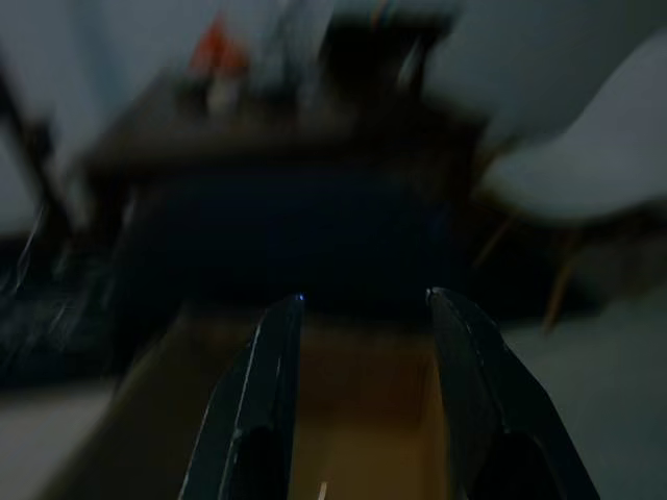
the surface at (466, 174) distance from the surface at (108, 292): 65.3cm
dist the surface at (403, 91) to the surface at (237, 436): 95.7cm
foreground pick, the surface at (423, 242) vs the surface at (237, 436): the surface at (237, 436)
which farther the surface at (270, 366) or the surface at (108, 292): the surface at (108, 292)
